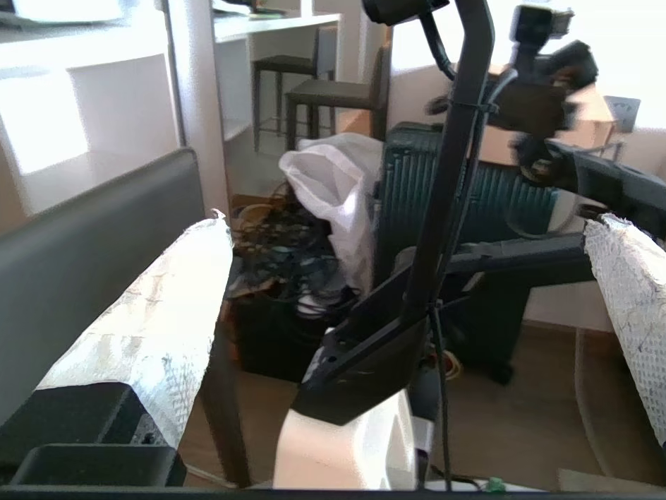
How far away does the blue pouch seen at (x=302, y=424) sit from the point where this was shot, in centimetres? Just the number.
Not in frame.
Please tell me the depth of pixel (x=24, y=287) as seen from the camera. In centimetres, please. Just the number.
37.2
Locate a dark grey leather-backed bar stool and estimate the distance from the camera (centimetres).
(x=23, y=277), 37.3 centimeters
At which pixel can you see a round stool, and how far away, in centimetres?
Round stool not found.
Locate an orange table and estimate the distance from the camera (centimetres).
Not in view.
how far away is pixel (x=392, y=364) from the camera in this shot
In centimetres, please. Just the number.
30.9
